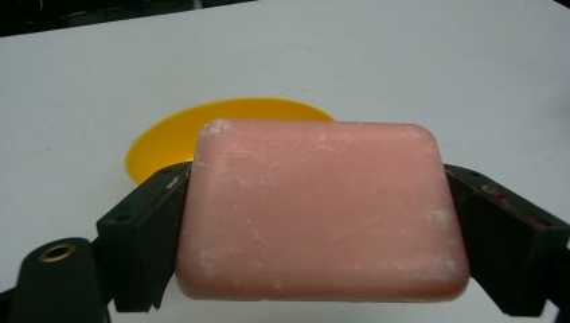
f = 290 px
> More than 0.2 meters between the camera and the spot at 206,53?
Yes
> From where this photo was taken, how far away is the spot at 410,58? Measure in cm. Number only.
33.1
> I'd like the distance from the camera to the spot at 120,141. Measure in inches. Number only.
9.3
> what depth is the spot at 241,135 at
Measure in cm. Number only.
8.4
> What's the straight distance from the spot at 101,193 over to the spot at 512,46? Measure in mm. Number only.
473
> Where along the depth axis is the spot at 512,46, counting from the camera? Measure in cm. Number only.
36.0
